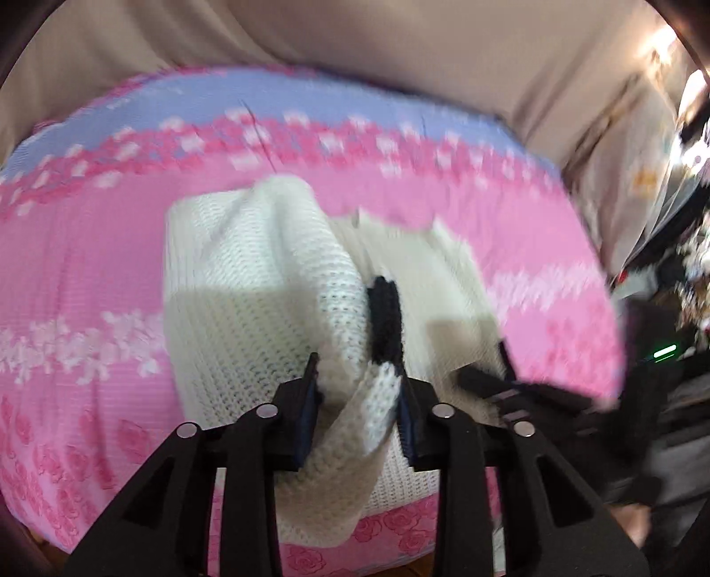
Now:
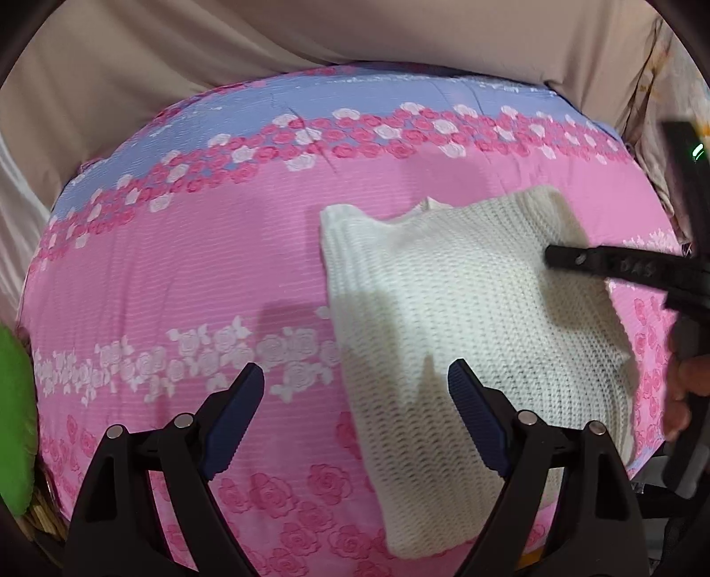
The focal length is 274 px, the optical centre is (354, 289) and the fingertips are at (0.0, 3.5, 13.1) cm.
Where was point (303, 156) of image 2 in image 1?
[248, 154]
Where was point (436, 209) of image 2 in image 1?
[364, 226]
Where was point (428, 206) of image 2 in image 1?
[358, 221]
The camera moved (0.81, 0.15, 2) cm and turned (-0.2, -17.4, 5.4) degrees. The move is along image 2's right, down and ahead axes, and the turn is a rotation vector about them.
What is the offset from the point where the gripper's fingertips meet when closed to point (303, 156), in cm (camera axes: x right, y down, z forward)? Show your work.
Same point in image 1: (248, 154)
Lens distortion: too large to triangulate
Estimated depth ≈ 30.1 cm
Right of the camera ≈ -6.2 cm
Down from the camera ≈ -16.2 cm
From the fingertips = (right, down, depth) − fingertips = (-6.2, -16.2, 30.1) − (0.0, 3.5, 13.1) = (-6.2, -19.7, 17.0) cm
Is that point where the fingertips would close? no
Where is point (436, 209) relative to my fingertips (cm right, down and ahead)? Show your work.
Same point in image 1: (364, 226)
Lens distortion: small
Without the rotation = (364, 226) rotated by (0.2, 17.4, -5.4) degrees = (444, 217)
Disparity in x = 444 − 436 = 8 px, too small to triangulate
Estimated depth ≈ 23.8 cm
Right of the camera ≈ 7.6 cm
Down from the camera ≈ -7.5 cm
From the fingertips = (right, down, depth) − fingertips = (7.6, -7.5, 23.8) − (0.0, 3.5, 13.1) = (7.6, -11.0, 10.7) cm
Is that point where the fingertips would close? no
